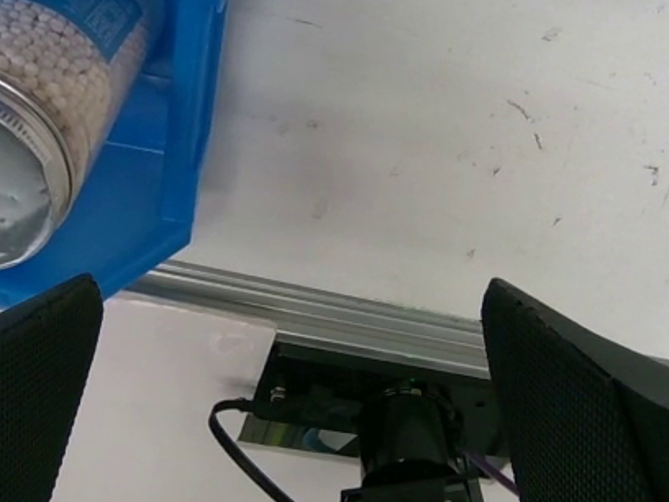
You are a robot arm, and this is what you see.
distance the table located at x=530, y=63 and the point at x=72, y=156
Report lengths in centimeters. Answer: 22.1
distance the point at x=358, y=276 and the point at x=459, y=38
Report lengths in centimeters. Answer: 15.2
distance the point at x=527, y=159 and the point at x=363, y=292
Report lengths in centimeters. Answer: 12.5
distance the point at x=172, y=337 and the point at x=63, y=297
Report lengths in centimeters. Answer: 28.5
camera to the table located at x=530, y=63 distance pls
Report lengths in centimeters. Answer: 30.3
